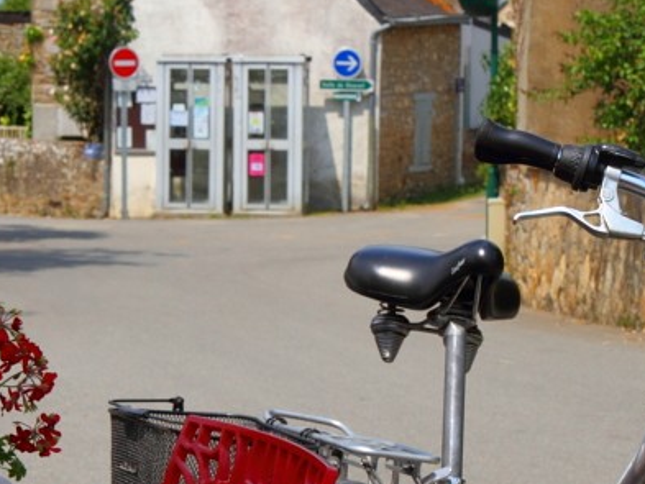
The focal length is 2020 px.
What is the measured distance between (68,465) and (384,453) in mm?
5345

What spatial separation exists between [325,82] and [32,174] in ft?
16.7

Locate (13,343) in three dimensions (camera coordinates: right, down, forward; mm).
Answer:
(-759, 250, 4949)

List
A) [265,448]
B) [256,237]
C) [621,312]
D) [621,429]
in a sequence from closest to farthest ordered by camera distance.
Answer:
1. [265,448]
2. [621,429]
3. [621,312]
4. [256,237]

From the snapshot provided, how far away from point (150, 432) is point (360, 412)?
22.2 ft

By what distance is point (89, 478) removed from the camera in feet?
28.2

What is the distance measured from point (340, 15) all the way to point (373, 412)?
23.4 metres

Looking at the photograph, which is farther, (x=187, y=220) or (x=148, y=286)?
(x=187, y=220)

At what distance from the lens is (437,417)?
1048 cm

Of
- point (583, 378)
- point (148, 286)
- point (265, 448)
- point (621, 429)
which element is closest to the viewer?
point (265, 448)

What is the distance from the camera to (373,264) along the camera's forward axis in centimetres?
381

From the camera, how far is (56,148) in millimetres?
33172

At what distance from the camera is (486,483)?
8568 millimetres

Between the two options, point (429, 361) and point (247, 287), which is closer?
point (429, 361)

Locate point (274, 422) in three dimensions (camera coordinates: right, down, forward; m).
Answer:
(-0.09, 0.36, 4.01)

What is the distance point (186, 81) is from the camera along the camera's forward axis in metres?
33.2

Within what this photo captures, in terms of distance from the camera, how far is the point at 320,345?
13.9 metres

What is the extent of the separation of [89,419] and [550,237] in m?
7.83

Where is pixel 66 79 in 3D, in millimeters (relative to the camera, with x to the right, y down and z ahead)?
(-4367, -2769, 34457)

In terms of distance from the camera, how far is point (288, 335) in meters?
14.5

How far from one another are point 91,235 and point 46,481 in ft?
62.8

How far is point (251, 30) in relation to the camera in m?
33.5

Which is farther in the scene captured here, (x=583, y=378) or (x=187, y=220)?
(x=187, y=220)
